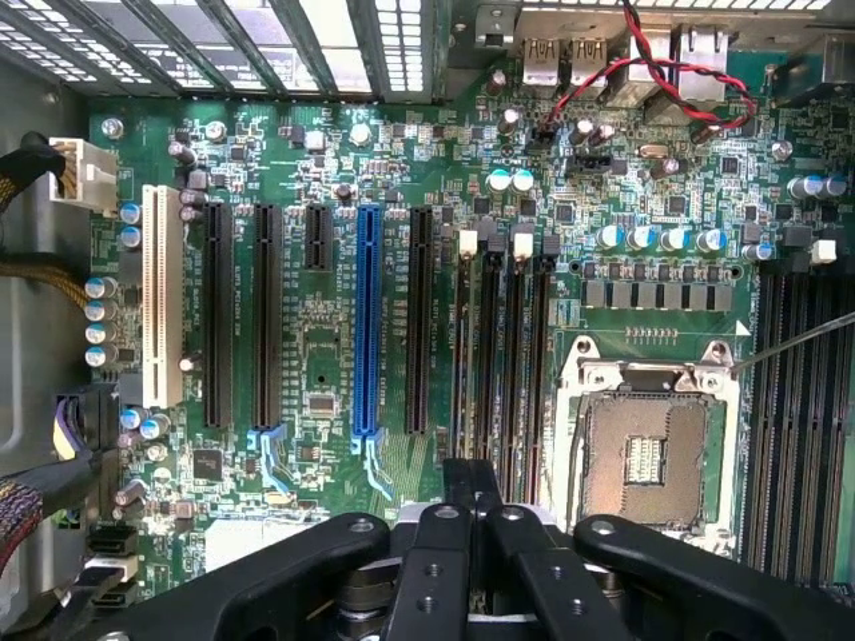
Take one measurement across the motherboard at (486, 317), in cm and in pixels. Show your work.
Actual size: about 27.5 cm
Edge pixels: (93, 344), (758, 300)
Size in pixels = sqrt((758 - 93)^2 + (344 - 300)^2) = 666 px
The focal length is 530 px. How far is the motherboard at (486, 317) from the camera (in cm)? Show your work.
Distance from the camera = focal length * actual size / size in pixels = 530 * 27.5 / 666 = 21.9 cm
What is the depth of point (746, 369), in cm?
21.7
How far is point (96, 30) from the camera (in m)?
0.158
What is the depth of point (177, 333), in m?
0.210
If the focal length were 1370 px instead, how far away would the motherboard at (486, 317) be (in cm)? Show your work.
Distance from the camera = focal length * actual size / size in pixels = 1370 * 27.5 / 666 = 56.6 cm
